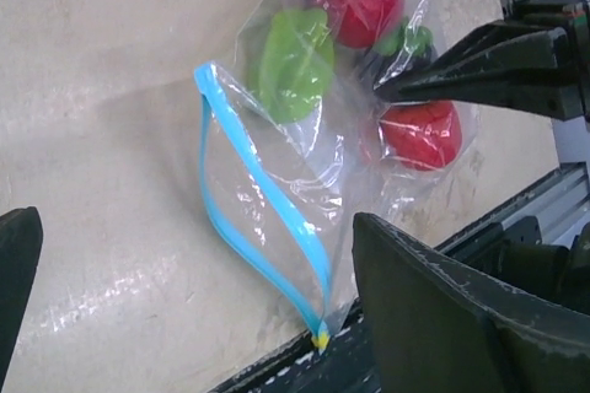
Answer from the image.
Q1. Please determine whether the green leaf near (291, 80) is within 20 in of the gripper's fingertips in straight-line distance. Return a boolean.
A1. True

Q2. Down or up in the picture: which way must the green leaf go to end up at the bag near (316, 154)?
A2. Down.

Q3. How should the gripper move sideways to get away from the bag near (316, 154): to the left or to the right?
A3. Left.

